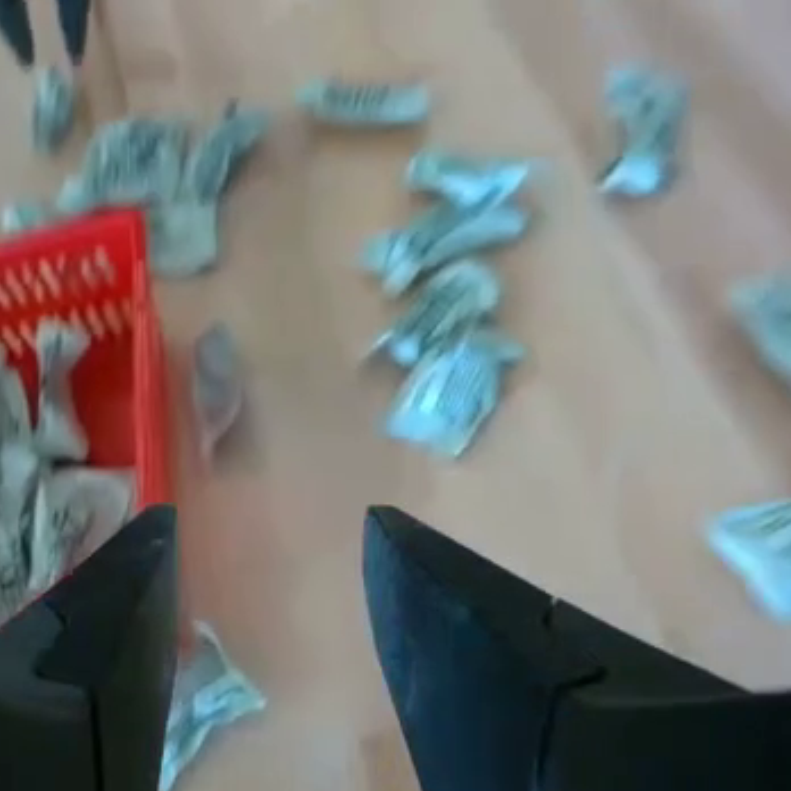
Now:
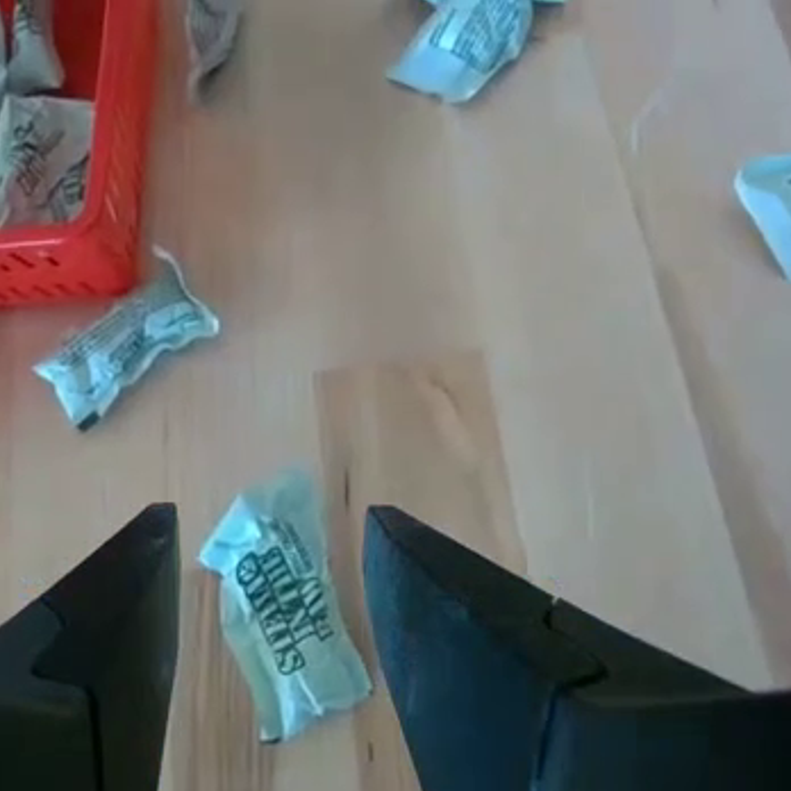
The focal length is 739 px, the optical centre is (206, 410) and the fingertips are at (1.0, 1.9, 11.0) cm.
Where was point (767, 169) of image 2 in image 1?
[736, 520]
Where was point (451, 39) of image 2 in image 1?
[432, 400]
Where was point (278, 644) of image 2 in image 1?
out of view
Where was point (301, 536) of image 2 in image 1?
out of view
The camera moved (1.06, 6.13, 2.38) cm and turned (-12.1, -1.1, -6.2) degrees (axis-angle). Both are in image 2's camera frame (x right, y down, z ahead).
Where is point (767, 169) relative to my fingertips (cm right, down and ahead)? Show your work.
In image 1: (736, 520)
Lens distortion: small
Corrected for the turn = (736, 520) rotated by (12.1, 1.1, 6.2) degrees = (742, 421)
Shift in y = 421 - 169 = 252 px
Pixels from centre = 421 - 410 = 11 px
Depth = (focal length · move down - pixels from centre · move ahead) / shift = (739 · 6.13 - 11 · 2.38) / 252 = (4530.07 - 26.18) / 252 = 4503.89 / 252 = 17.9 cm
Right of the camera ≈ 13.8 cm
Down from the camera ≈ -5.9 cm
Offset = (right, down, depth) - fingertips = (13.8, -5.9, 17.9) - (1.0, 1.9, 11.0) = (12.8, -7.8, 6.9) cm
Is that point where the fingertips would close? no
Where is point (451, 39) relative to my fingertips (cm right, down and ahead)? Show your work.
In image 1: (432, 400)
Lens distortion: small
Corrected for the turn = (432, 400) rotated by (12.1, 1.1, 6.2) degrees = (461, 267)
Shift in y = 267 - 39 = 228 px
Pixels from centre = 267 - 410 = -143 px
Depth = (focal length · move down - pixels from centre · move ahead) / shift = (739 · 6.13 - (-143) · 2.38) / 228 = (4530.07 - (-340.34)) / 228 = 4870.41 / 228 = 21.4 cm
Right of the camera = (x - centre x) · depth / focal length = (451 - 206) · 21.4 / 739 = 7.1 cm
Down from the camera = (y - centre y) · depth / focal length = (39 - 410) · 21.4 / 739 = -10.7 cm
Offset = (right, down, depth) - fingertips = (7.1, -10.7, 21.4) - (1.0, 1.9, 11.0) = (6.1, -12.6, 10.4) cm
Is that point where the fingertips would close? no
